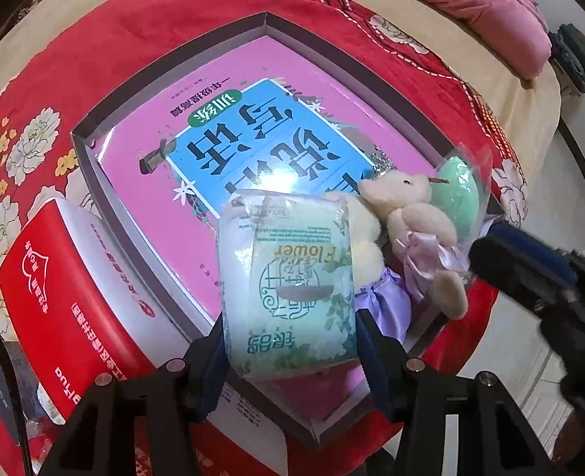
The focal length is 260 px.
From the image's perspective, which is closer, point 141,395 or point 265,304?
point 141,395

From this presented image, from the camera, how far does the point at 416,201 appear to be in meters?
0.14

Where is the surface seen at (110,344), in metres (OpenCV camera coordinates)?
(-0.073, 0.041, 0.078)

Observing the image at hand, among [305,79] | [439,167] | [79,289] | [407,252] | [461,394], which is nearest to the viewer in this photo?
[461,394]

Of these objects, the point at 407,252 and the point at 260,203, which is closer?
the point at 260,203

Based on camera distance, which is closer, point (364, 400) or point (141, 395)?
point (141, 395)

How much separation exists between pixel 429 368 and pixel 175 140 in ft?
0.71

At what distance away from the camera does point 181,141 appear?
0.594ft

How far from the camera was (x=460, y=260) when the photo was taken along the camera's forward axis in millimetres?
124

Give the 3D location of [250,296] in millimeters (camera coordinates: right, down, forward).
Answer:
(-16, 21, 93)

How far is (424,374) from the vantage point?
0.07 meters

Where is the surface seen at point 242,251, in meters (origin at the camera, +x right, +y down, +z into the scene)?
(-0.019, 0.005, 0.095)

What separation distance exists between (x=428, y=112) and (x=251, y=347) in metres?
0.24

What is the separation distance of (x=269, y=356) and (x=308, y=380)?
0.08m

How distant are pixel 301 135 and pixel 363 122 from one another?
5.7 cm

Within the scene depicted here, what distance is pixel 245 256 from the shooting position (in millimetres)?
95

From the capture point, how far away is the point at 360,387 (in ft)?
0.48

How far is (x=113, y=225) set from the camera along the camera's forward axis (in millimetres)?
140

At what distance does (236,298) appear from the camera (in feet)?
0.30

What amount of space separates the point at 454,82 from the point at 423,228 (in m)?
0.23

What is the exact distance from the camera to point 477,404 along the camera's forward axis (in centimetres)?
5.0

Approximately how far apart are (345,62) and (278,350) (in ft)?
0.75

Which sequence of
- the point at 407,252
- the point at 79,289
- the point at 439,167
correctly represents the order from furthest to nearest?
1. the point at 439,167
2. the point at 407,252
3. the point at 79,289
